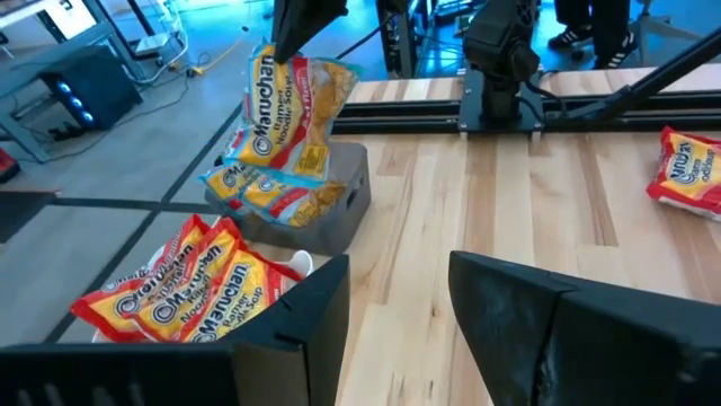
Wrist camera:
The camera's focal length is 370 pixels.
Query: closest to cam between the surface at (500, 171) and the surface at (273, 47)?
Result: the surface at (273, 47)
Query: Which is closer to where the photo was taken from, the surface at (530, 333) or the surface at (47, 58)?
Result: the surface at (530, 333)
Query: Camera distance of the surface at (493, 325)?
Result: about 7.6 cm
Query: In this image, which is closer: the surface at (69, 165) or the surface at (418, 143)?
Result: the surface at (418, 143)
